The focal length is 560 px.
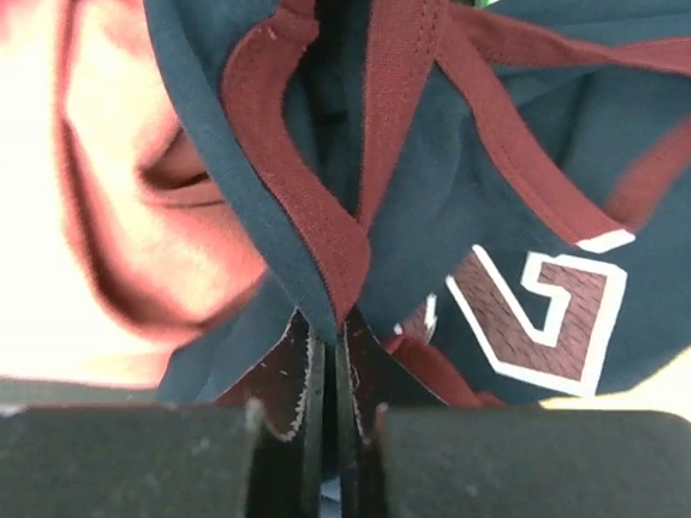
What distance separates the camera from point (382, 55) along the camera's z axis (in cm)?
13.7

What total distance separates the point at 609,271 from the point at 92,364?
208 millimetres

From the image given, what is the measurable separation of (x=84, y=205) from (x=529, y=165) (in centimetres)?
15.0

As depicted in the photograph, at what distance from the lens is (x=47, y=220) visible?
0.146m

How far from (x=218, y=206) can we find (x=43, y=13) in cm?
6.8

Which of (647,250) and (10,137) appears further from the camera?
(647,250)

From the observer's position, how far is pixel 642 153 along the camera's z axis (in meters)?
0.229

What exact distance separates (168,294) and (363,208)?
0.069 metres

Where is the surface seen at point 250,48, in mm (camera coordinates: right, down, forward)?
(-21, -46, 118)

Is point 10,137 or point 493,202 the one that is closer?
point 10,137

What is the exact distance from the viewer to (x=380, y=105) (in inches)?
5.51

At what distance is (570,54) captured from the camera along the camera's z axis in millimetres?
184

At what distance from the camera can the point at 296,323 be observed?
0.120 metres

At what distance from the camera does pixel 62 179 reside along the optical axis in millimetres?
143

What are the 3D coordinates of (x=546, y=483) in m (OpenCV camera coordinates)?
(0.011, 0.013, 0.032)

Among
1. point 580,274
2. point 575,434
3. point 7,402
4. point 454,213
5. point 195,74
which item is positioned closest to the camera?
point 575,434

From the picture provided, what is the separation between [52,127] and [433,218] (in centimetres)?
13.2

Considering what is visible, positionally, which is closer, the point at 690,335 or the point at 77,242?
the point at 77,242

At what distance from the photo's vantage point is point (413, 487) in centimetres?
3.2

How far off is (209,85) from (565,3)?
0.458ft

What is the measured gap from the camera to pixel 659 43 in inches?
7.13

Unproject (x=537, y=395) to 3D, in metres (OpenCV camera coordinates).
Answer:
(0.086, 0.061, 0.252)

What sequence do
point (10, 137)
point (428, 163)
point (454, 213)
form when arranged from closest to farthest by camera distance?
point (10, 137) < point (428, 163) < point (454, 213)
